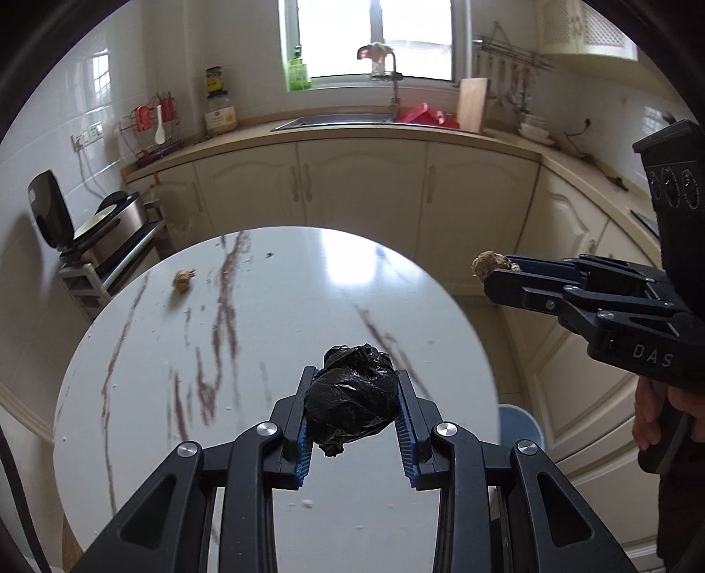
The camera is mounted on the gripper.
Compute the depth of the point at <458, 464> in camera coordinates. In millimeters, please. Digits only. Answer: 62
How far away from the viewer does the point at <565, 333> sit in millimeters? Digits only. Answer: 654
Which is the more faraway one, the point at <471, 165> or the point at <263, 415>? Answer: point at <471, 165>
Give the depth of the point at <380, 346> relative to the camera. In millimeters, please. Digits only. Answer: 278
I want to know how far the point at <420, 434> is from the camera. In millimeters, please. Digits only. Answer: 78
